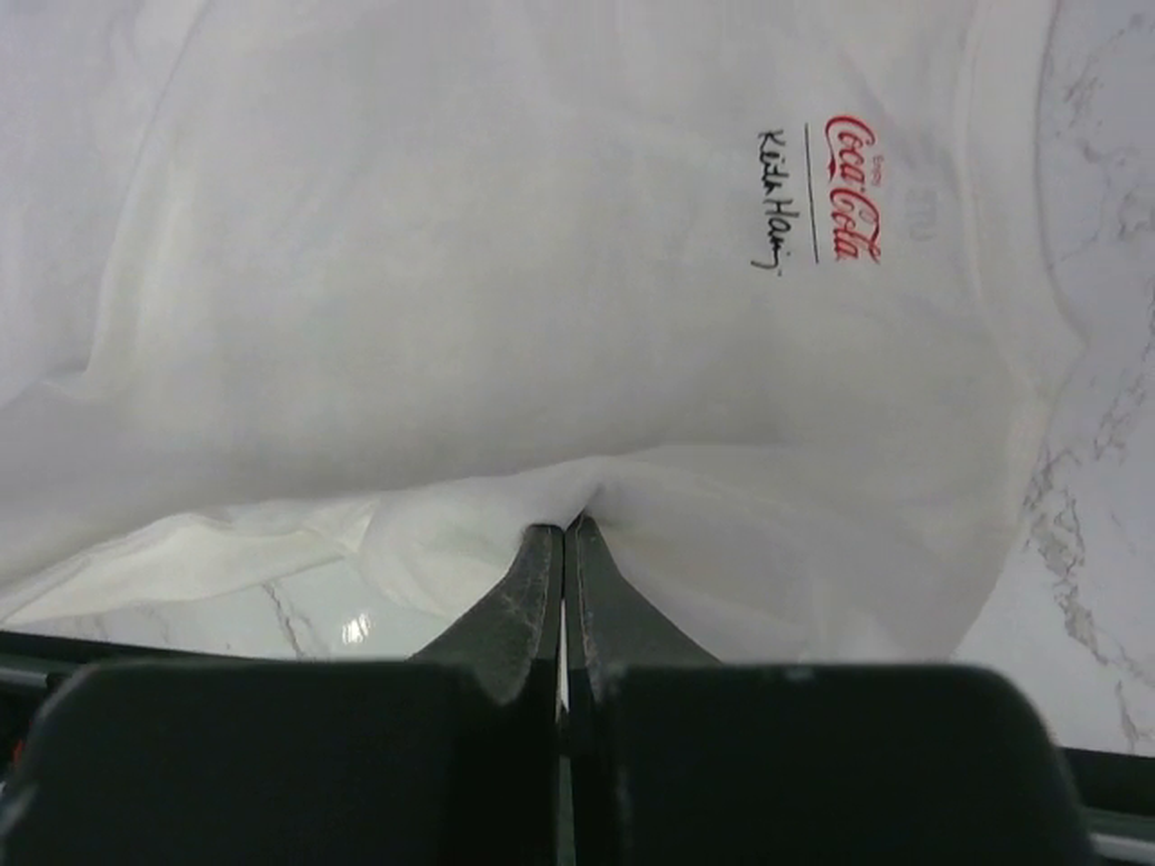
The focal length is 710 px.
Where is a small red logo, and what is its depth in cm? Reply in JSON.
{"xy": [856, 217], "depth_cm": 30.6}
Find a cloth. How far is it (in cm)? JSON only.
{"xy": [679, 269], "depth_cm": 33.1}
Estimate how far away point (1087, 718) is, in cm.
30.2
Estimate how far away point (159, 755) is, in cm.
3.1
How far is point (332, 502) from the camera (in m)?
0.398
